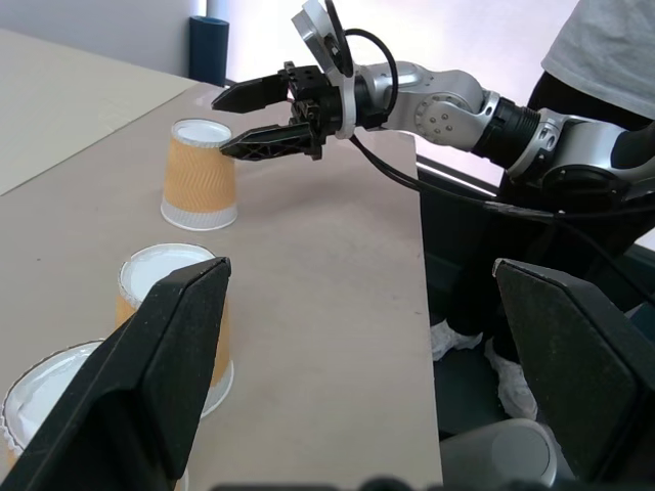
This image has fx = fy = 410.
Tell which is farther away: the person near [614, 51] or the point at [163, 438]. -> The person near [614, 51].
Which object has the greater depth, the point at [491, 126] or the point at [344, 344]? -> The point at [491, 126].
Is the point at [305, 104] nearer the camera than the point at [479, 435], or is it the reverse? -> The point at [305, 104].
